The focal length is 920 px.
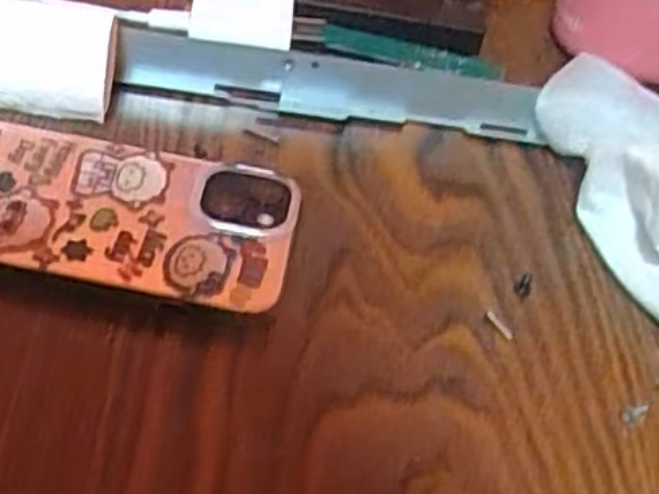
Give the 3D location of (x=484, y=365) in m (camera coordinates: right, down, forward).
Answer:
(0.047, 0.036, 0.289)

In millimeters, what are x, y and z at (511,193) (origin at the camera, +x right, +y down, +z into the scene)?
(67, -20, 356)

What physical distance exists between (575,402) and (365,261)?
0.261 feet

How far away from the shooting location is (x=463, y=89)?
38.0cm

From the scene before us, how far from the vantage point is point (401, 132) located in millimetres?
373

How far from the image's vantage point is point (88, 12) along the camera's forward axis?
0.353 m

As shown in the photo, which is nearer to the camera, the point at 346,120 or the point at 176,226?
the point at 176,226

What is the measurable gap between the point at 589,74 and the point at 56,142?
20.1cm

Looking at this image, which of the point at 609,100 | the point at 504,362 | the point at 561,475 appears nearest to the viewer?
the point at 561,475

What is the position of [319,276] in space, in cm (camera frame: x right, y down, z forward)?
(-0.3, 0.9, 30.0)

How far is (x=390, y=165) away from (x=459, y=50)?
81 mm

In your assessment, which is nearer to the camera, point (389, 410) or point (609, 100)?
point (389, 410)

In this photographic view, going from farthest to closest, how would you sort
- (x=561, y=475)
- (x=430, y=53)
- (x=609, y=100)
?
(x=430, y=53), (x=609, y=100), (x=561, y=475)

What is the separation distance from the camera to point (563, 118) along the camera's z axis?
371 mm

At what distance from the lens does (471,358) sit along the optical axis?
290mm

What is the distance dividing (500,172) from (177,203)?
130 millimetres

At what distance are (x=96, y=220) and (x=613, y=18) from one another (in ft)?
0.787

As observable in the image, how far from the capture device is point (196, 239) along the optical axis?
0.293 m

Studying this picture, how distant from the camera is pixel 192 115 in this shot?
368mm

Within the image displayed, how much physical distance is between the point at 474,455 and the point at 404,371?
3.3 centimetres

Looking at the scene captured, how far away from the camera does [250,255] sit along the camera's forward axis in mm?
293

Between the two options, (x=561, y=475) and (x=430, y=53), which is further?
(x=430, y=53)

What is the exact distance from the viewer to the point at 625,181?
33.3 centimetres
